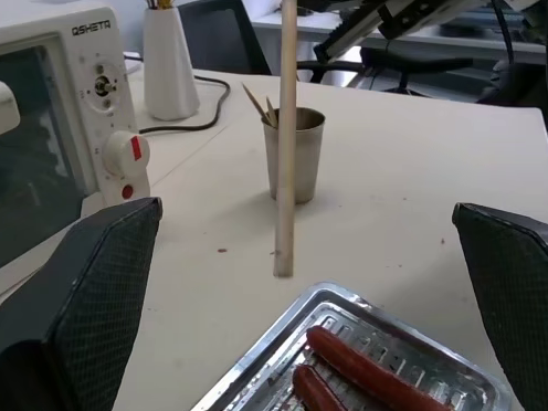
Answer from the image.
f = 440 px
[request] is the spot at (x=95, y=94) behind the cup depth-wise
[reply] No.
[request] Checking: how far is the spot at (x=182, y=135) from my camera right now?
[reply] About 609 mm.
